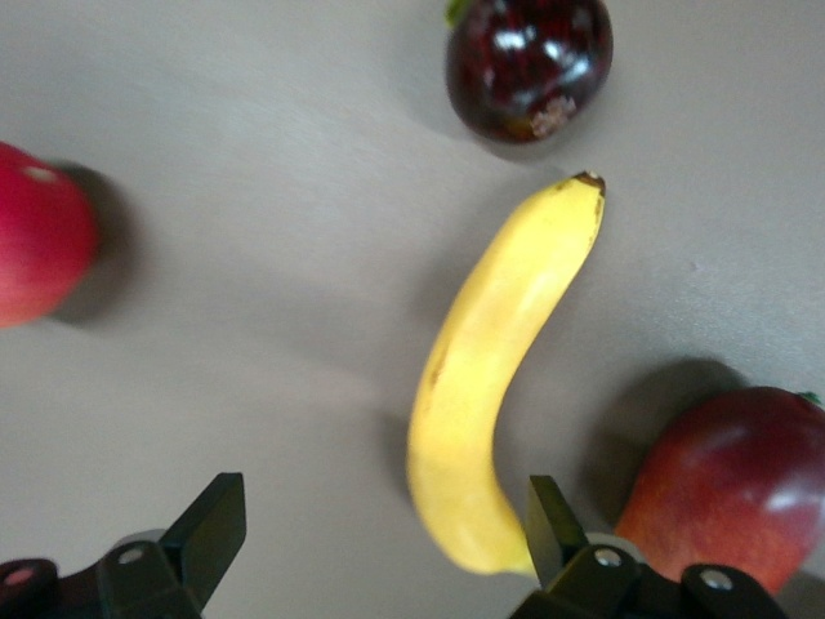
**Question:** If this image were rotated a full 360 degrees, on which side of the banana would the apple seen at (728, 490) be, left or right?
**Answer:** Right.

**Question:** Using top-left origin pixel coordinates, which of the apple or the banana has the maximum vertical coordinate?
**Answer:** The apple.

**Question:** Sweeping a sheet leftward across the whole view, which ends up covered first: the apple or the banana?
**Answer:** The apple.

